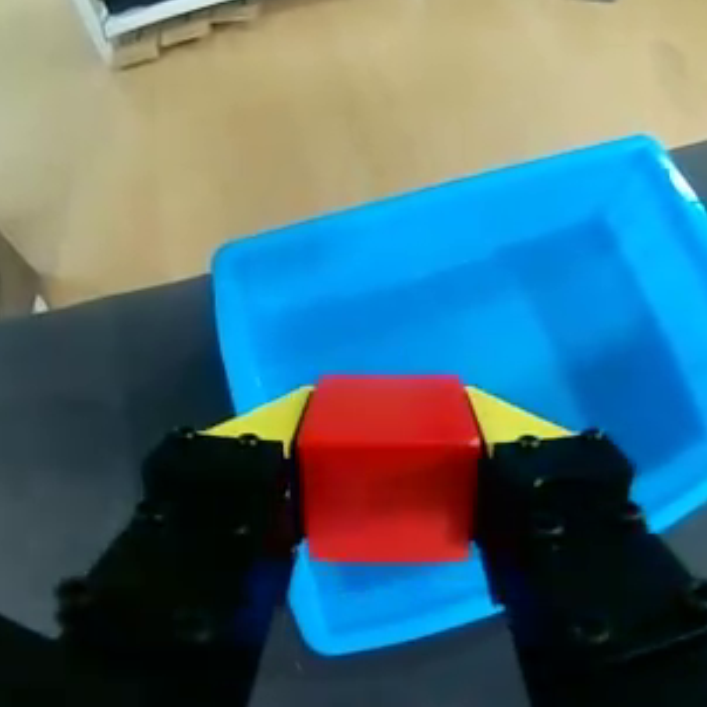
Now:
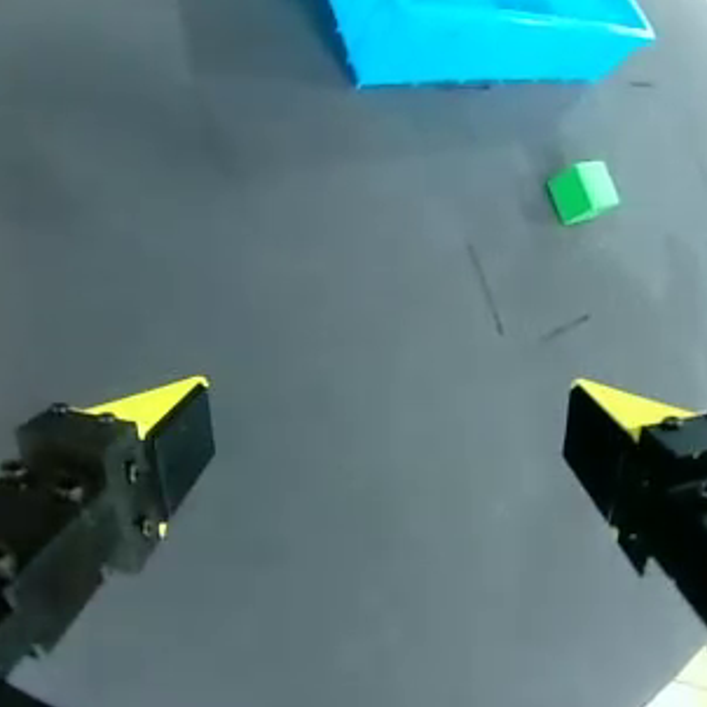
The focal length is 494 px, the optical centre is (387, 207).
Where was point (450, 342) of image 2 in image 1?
out of view
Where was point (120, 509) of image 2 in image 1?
on the gripper
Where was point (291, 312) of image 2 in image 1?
out of view
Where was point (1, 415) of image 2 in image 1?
out of view
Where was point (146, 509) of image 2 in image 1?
on the gripper
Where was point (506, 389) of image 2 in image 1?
out of view
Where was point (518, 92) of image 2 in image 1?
hidden
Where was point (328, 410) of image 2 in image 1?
out of view
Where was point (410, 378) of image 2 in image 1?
out of view
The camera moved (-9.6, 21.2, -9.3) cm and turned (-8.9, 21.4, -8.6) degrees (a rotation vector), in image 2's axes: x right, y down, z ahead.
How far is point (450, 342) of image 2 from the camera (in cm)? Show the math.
Match in image 1: out of view, so can't triangulate
Estimated depth ≈ 23.8 cm
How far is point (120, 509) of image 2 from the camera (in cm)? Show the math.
Match in image 1: it moves with the camera, so can't triangulate
Estimated depth ≈ 6.2 cm
